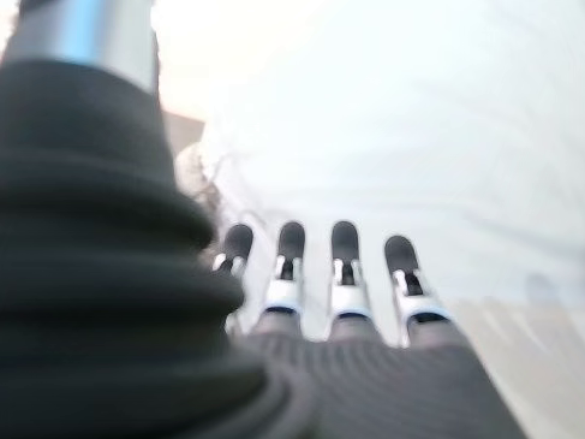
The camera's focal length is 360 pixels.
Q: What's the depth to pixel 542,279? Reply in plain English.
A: Its depth is about 332 millimeters.
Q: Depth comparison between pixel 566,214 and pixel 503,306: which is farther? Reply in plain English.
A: Probably pixel 503,306.
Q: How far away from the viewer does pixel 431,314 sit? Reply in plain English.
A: Approximately 91 millimeters.
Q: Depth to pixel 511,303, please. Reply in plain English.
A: Roughly 356 millimeters.
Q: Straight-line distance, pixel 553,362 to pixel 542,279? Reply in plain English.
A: Somewhere around 77 millimeters.
